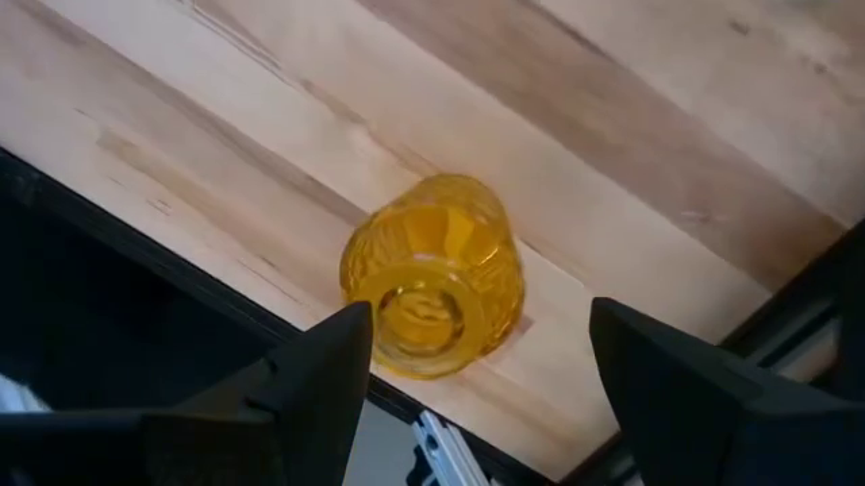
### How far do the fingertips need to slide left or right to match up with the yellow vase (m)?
left by 0.018

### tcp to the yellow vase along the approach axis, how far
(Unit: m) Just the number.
0.035

